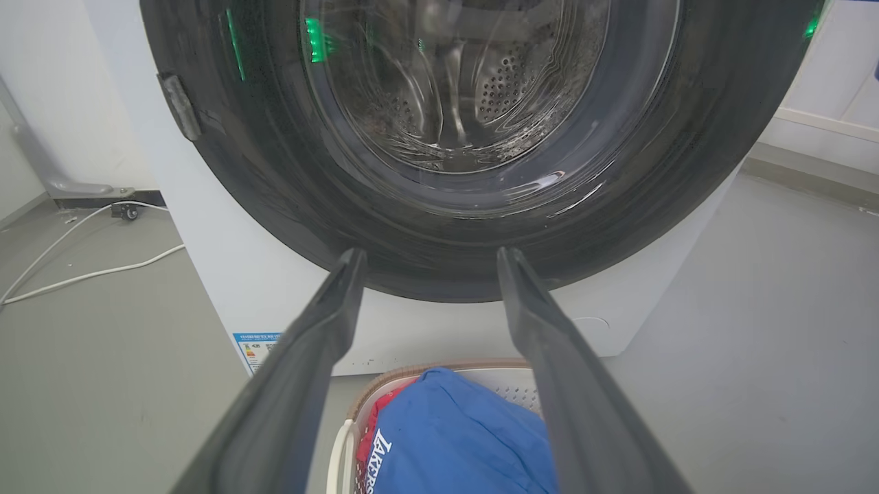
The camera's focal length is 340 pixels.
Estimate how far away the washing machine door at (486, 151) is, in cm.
28.8
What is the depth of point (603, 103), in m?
0.34
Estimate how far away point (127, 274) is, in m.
0.73
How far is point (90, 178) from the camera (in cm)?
86.7
